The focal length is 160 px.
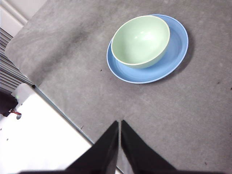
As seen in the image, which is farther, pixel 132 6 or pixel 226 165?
pixel 132 6

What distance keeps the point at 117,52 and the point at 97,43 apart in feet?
0.429

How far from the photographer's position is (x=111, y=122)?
0.376 meters

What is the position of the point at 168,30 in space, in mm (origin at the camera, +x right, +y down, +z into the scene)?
(105, -118, 345)

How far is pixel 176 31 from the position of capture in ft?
1.303

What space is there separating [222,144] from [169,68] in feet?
0.579

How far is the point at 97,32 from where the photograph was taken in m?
0.517

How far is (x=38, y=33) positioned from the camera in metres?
0.634

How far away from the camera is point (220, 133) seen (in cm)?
29.1

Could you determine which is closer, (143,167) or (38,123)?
(143,167)

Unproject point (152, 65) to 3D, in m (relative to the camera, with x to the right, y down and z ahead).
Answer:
(0.081, -0.051, 0.394)

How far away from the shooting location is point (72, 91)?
0.456 meters

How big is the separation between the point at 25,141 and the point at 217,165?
44.9 cm

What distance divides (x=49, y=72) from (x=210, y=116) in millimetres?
455

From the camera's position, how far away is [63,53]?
0.533 m

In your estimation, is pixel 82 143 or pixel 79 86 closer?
pixel 82 143

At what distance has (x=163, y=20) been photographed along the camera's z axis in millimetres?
359
